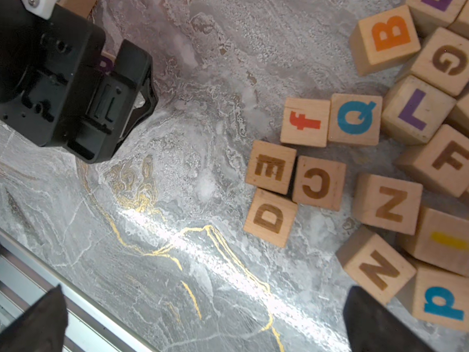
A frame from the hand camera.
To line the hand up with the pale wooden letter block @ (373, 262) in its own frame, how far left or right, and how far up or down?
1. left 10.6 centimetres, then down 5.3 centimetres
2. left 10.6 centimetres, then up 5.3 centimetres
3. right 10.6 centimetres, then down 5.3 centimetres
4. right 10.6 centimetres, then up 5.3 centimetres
3.
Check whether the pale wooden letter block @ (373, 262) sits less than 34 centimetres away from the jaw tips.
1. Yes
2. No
1.
